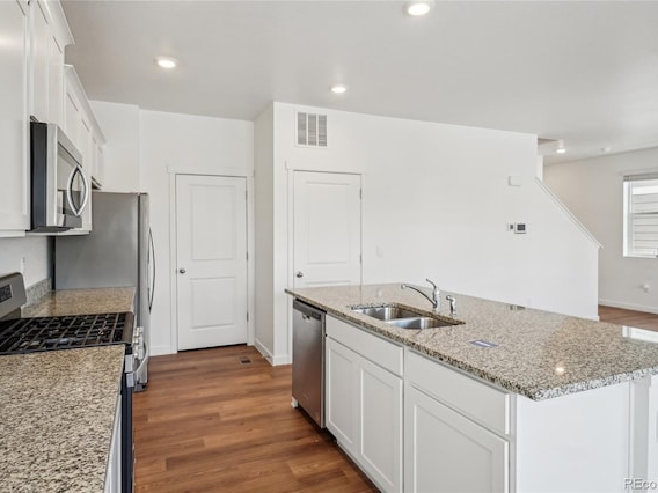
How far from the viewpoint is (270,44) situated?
9.77 ft

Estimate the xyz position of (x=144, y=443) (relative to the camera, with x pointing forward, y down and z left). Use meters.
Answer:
(2.68, 1.24, 1.16)

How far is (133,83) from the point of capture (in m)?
3.71

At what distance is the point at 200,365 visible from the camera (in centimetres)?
427

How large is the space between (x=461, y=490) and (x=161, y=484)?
1.58 metres

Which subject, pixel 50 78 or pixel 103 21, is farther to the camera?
pixel 103 21

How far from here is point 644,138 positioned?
6103mm

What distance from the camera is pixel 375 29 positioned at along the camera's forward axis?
9.03ft

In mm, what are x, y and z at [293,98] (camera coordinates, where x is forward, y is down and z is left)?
(4167, -1445, 346)

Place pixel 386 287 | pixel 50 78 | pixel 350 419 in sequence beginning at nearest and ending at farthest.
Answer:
pixel 50 78, pixel 350 419, pixel 386 287

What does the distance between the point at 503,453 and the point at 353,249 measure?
3430 mm

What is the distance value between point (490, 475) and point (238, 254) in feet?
12.9

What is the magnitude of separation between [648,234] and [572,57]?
5.07 meters

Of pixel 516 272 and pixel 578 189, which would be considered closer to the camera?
pixel 516 272

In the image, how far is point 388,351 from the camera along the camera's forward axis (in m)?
1.99

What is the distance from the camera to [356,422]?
2323 mm

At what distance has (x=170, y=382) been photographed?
3.78m

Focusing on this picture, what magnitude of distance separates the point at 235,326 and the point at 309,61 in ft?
10.0

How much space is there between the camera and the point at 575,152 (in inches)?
280

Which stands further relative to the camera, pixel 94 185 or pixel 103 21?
pixel 94 185

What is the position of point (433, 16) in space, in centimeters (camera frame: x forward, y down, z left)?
(260, -140, -64)

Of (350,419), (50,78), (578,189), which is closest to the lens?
(50,78)

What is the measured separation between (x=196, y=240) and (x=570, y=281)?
16.7 feet
